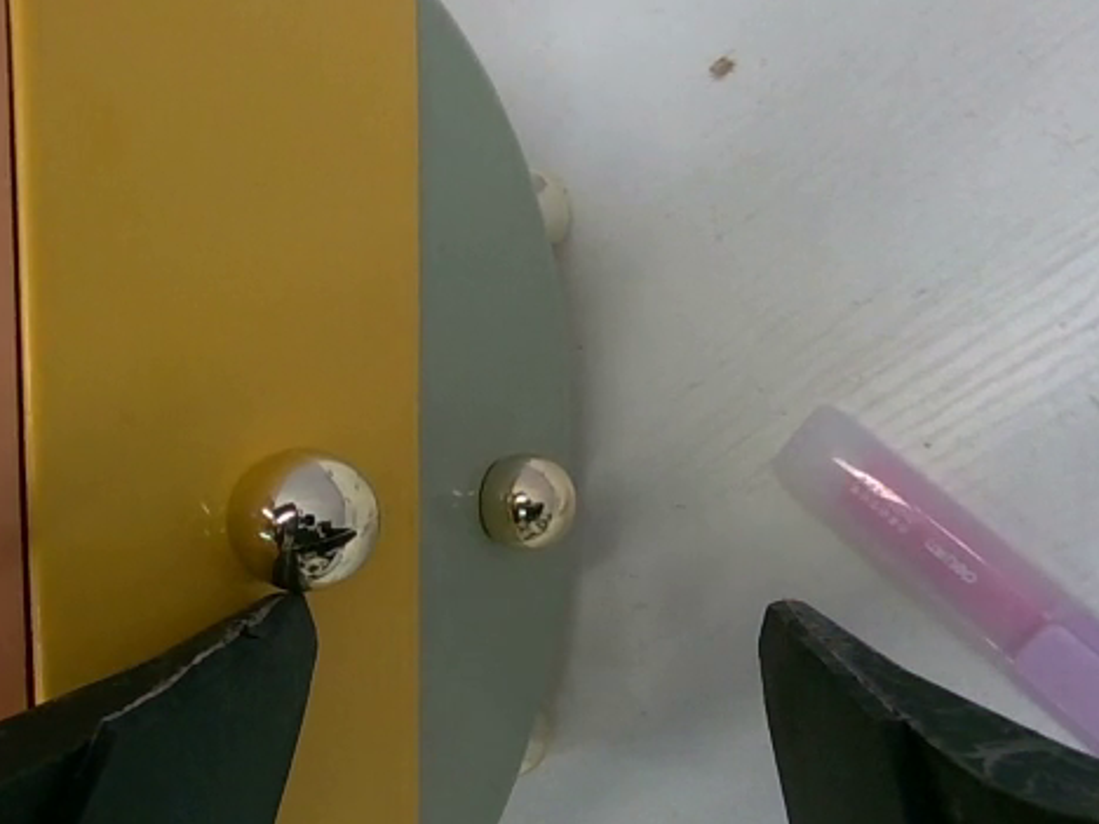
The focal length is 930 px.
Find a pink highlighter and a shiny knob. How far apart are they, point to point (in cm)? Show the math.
Pink highlighter: at (1081, 670), depth ≈ 20.4 cm
Shiny knob: at (304, 510), depth ≈ 14.0 cm
Offset in the image plane ≈ 15.9 cm
Depth offset = 20.4 - 14.0 = 6.4 cm
Distance = √(offset in the image plane² + depth offset²) = √(15.9² + 6.4²) = 17.1 cm
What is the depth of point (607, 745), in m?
0.277
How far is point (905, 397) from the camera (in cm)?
23.0
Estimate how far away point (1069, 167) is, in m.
0.210
